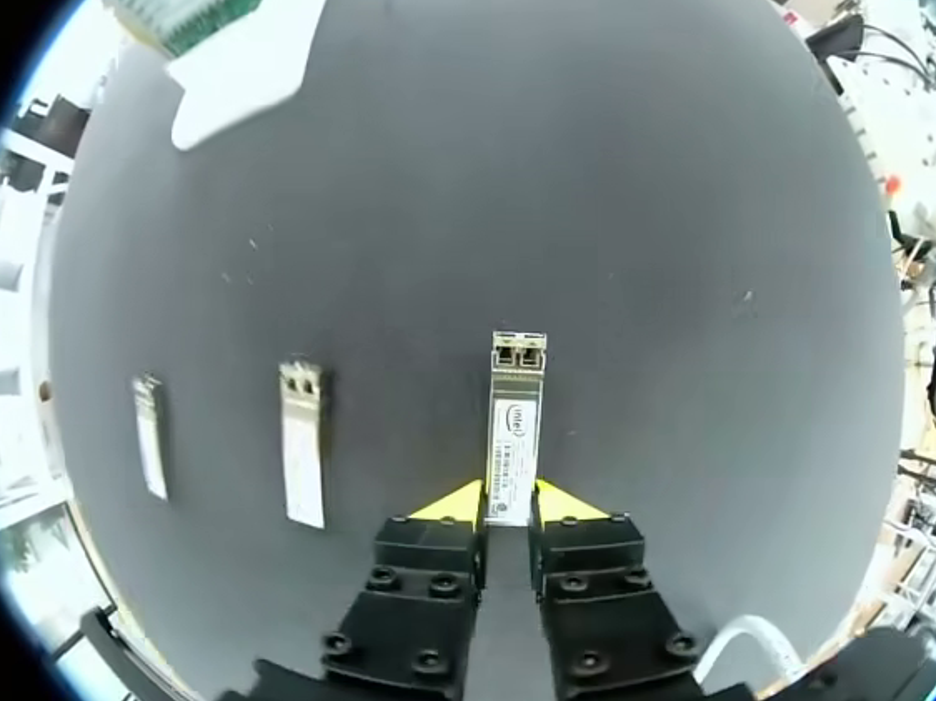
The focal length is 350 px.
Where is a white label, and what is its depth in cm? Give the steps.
Location: (512, 468)
Endpoints: (492, 461), (536, 463)
Size in pixels = √((536 - 492)² + (463 - 461)²) = 44 px
True size ≈ 1.3 cm
Distance from the camera = focal length · true size / size in pixels = 350 · 1.3 / 44 = 10.3 cm
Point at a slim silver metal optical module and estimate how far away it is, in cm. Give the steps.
Location: (518, 353)
Endpoints: (488, 428), (538, 430)
Size in pixels = √((538 - 488)² + (430 - 428)²) = 50 px
True size ≈ 1.4 cm
Distance from the camera = focal length · true size / size in pixels = 350 · 1.4 / 50 = 9.8 cm
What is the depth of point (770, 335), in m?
0.117
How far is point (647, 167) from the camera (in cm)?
11.1
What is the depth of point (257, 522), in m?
0.104
